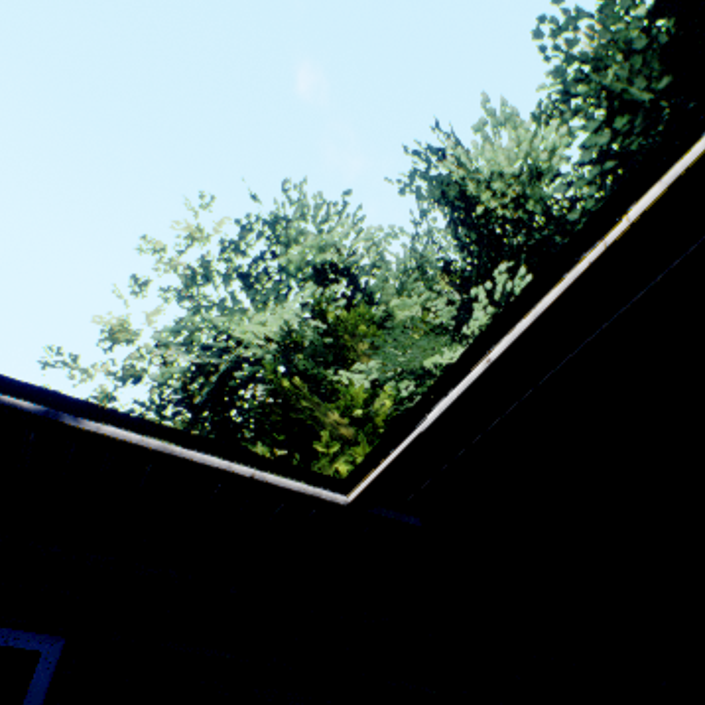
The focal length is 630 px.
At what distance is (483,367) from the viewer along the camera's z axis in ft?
10.9

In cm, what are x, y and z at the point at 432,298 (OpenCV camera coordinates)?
(264, -165, 1982)

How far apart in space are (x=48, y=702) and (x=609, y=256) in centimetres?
420

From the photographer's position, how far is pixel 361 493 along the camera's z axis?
429cm

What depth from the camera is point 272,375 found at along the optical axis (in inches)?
660

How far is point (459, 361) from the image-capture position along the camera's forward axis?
343 cm

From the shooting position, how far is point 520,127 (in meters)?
13.0

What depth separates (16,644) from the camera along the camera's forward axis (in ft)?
13.7

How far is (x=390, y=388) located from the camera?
17048 mm

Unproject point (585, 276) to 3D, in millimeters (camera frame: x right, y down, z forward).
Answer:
(1088, -344, 2814)

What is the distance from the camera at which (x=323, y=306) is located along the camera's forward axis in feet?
62.4

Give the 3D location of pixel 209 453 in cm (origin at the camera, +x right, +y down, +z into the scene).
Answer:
(-88, 67, 418)

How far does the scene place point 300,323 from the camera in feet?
55.8

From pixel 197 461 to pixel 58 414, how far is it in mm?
829
